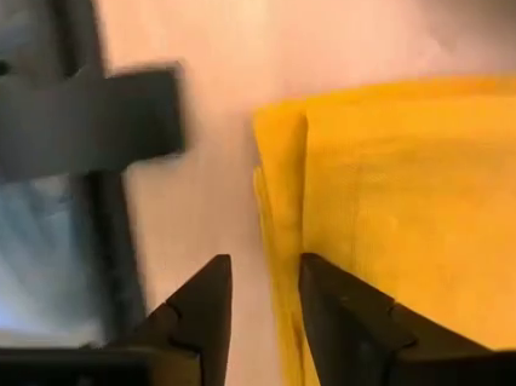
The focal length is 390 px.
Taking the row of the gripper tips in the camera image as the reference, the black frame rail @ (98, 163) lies above it.
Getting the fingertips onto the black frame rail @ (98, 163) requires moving 0.05 m to the left, 0.03 m up and 0.02 m forward.
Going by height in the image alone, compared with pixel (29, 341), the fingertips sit higher.
